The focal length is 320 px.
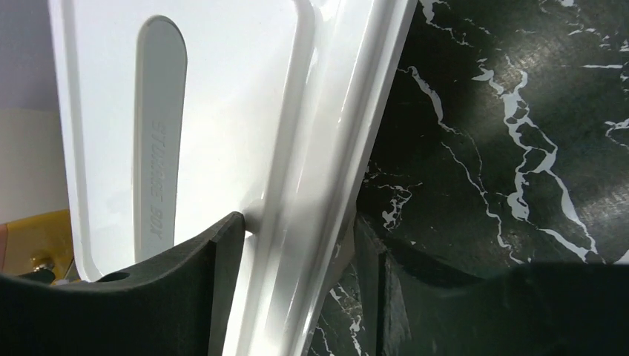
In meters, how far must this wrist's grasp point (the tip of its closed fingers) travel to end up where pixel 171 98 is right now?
0.087

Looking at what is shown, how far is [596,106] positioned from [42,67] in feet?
2.144

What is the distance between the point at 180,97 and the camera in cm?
15.7

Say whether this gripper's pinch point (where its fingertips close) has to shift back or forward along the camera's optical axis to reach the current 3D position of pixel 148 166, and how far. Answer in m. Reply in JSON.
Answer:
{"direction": "forward", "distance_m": 0.033}

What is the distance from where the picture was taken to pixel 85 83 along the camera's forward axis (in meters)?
0.193

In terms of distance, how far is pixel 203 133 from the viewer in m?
0.154

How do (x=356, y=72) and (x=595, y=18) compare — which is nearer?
(x=356, y=72)

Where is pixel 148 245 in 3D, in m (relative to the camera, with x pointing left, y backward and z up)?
(0.106, -0.204, -0.041)

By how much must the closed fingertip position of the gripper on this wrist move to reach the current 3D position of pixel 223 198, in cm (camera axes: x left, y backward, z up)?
(3.7, -0.8, 0.9)

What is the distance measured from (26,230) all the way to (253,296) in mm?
347

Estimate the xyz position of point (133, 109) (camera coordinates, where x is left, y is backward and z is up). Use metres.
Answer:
(0.101, -0.177, 0.040)

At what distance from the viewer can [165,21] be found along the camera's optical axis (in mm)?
149

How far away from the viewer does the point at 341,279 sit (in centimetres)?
32.6

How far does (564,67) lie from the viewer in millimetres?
198

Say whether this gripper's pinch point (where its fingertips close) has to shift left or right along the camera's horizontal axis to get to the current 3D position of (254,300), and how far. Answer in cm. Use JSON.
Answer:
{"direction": "left", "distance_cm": 2.4}

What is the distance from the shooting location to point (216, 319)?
4.22 inches

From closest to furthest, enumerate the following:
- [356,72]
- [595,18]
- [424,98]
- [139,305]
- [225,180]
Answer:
[139,305], [356,72], [225,180], [595,18], [424,98]

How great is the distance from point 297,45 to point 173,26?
0.070 metres

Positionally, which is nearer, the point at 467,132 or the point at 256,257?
the point at 256,257

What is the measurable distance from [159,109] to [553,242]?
263 millimetres

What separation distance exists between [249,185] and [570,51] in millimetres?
209

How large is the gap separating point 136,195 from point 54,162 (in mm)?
309

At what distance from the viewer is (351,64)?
0.108 metres

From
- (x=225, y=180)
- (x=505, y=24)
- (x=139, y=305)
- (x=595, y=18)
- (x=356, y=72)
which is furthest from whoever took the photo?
(x=505, y=24)

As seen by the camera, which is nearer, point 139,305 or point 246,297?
point 139,305

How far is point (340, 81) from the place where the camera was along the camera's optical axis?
0.112m

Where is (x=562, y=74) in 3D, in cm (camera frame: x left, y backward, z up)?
(-15.5, -19.9, 6.7)
